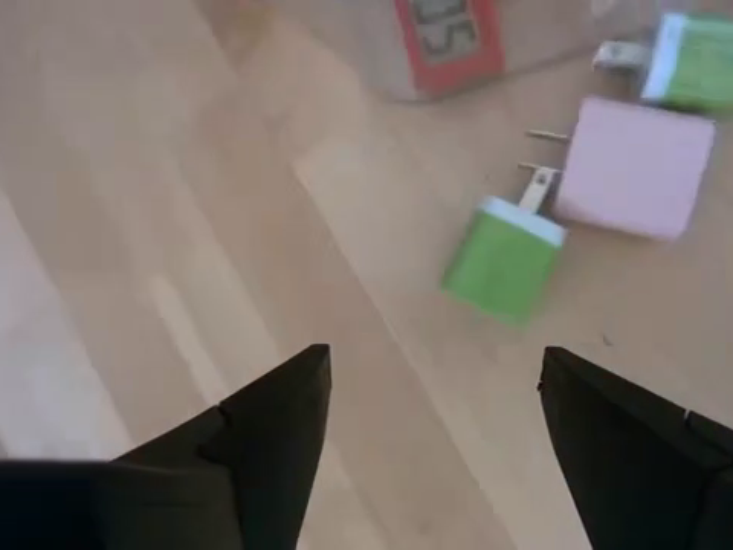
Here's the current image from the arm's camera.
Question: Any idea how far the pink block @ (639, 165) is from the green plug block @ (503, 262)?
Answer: ~5.6 cm

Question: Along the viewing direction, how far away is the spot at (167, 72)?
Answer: The camera is 24.5 cm from the spot at (167, 72).

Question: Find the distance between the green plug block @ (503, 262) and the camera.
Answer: That's 17.6 cm.

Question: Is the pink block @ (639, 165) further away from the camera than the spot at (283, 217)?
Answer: no

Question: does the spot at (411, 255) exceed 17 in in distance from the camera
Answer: no

